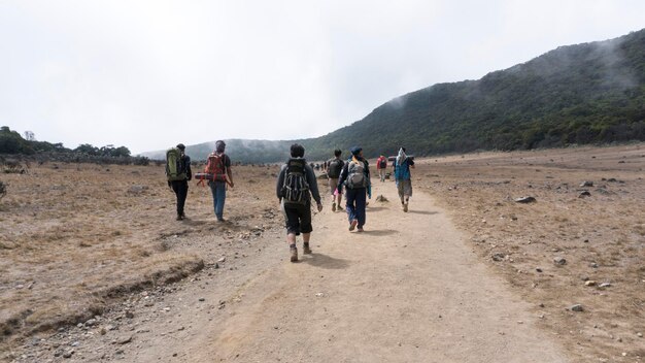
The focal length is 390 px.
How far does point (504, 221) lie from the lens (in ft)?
36.8

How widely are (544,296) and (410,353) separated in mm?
2796

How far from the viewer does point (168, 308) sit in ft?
18.9

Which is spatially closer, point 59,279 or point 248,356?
point 248,356

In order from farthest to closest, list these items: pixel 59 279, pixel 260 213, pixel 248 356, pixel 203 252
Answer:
pixel 260 213, pixel 203 252, pixel 59 279, pixel 248 356

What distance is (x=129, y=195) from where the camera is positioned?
18.9 m

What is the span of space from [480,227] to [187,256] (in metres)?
7.44

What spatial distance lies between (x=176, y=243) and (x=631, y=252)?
32.8ft

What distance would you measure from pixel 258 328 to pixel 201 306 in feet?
4.82

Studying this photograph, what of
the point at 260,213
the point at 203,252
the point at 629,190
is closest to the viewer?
the point at 203,252

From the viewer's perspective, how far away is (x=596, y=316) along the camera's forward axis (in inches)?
193

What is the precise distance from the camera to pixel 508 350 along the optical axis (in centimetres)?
404

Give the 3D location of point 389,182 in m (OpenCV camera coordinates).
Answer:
(5.01, 0.04, 29.28)

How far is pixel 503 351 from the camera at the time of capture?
158 inches

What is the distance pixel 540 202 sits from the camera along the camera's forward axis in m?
14.8

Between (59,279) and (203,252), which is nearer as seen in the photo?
(59,279)

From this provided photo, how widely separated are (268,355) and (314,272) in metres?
2.68

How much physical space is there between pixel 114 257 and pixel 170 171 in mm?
4285

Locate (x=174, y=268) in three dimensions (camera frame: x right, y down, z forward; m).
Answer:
(-2.74, 1.61, 7.31)

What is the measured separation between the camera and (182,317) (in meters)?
5.41

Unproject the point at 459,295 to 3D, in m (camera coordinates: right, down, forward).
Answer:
(1.93, 1.61, 5.58)

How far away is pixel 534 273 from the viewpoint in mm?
6668

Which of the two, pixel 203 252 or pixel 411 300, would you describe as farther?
pixel 203 252
